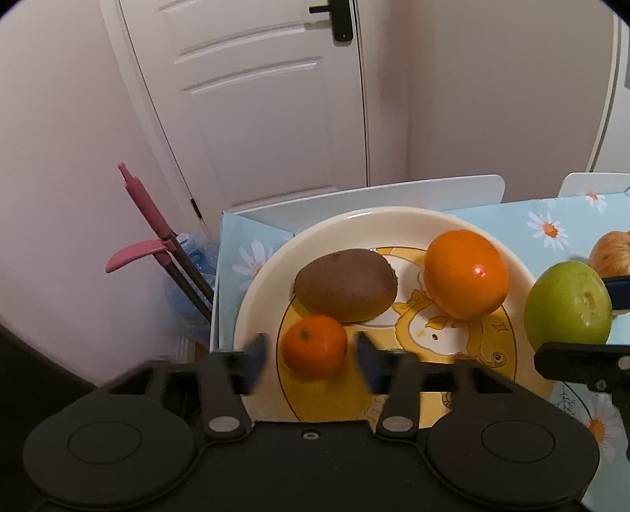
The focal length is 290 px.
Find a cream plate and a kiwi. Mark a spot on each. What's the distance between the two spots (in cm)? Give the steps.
Cream plate: pixel (414, 324), depth ≈ 18.7 cm
Kiwi: pixel (351, 285), depth ≈ 17.6 cm
Offset across the image ≈ 5.3 cm
Depth offset = 18.7 - 17.6 = 1.1 cm
Total distance = sqrt(offset across the image^2 + depth offset^2) = sqrt(5.3^2 + 1.1^2) = 5.4 cm
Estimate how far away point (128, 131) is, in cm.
76.9
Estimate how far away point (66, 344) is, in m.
0.44
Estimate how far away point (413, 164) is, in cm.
112.9
